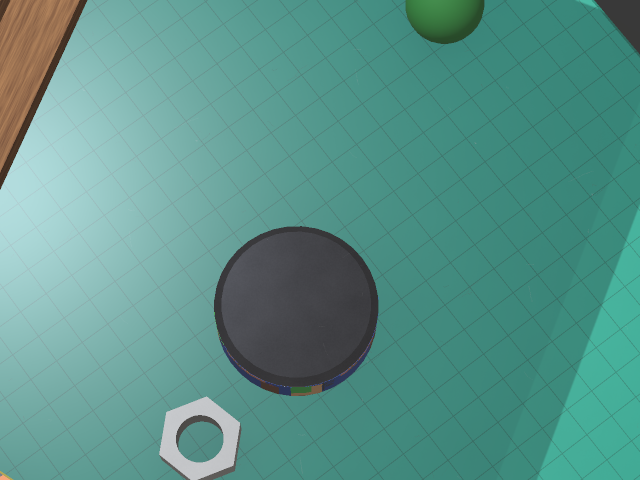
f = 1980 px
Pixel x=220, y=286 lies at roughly 1022 mm from the camera.
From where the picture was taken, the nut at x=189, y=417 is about 1018 mm away.
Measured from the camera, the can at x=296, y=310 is 1017 mm away.
